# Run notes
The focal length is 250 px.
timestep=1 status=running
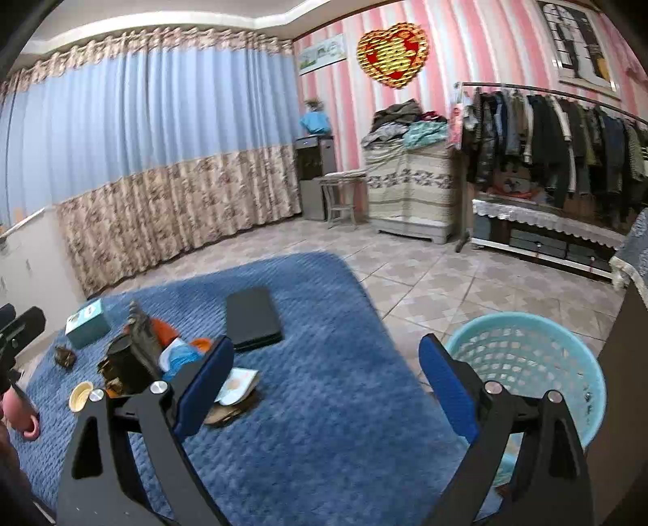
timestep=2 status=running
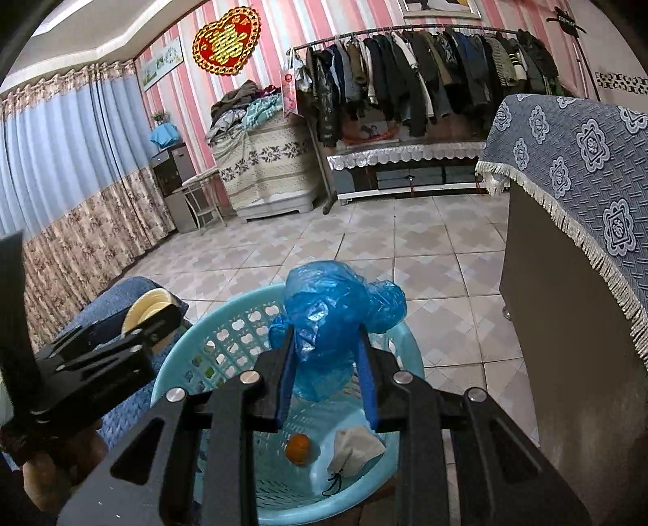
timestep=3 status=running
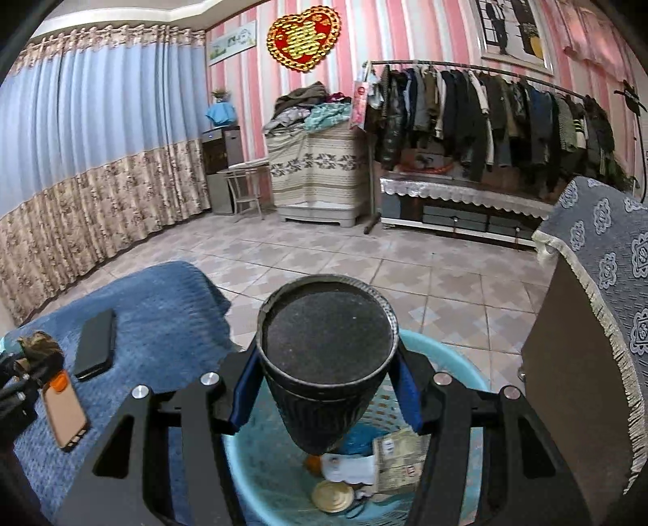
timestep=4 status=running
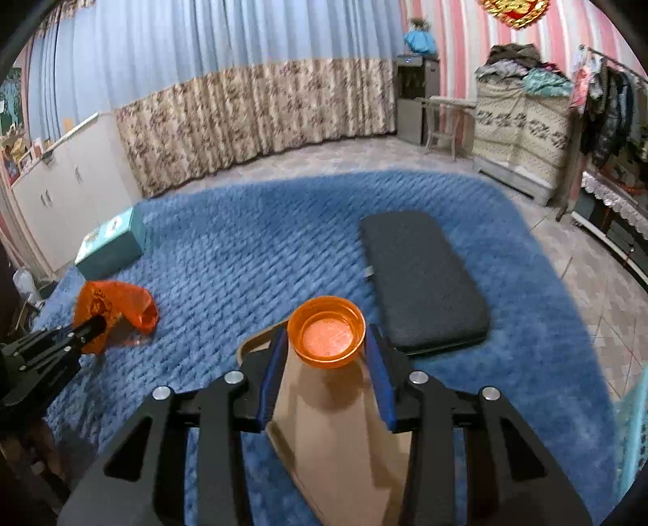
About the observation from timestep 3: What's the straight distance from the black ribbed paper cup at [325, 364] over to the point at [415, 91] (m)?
1.77 metres
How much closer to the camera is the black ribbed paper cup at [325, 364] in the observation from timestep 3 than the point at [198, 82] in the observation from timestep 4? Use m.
1.37 metres
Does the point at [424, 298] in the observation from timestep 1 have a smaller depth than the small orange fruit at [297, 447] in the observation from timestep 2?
No
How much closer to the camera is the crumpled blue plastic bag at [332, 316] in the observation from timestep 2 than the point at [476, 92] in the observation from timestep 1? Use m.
1.14 metres
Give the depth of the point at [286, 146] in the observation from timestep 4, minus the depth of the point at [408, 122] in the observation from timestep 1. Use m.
0.50 metres
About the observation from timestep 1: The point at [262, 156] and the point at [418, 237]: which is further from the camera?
The point at [262, 156]
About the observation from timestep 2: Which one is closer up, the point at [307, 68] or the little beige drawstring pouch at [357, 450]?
The little beige drawstring pouch at [357, 450]
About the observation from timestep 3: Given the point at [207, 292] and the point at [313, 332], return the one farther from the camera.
The point at [207, 292]
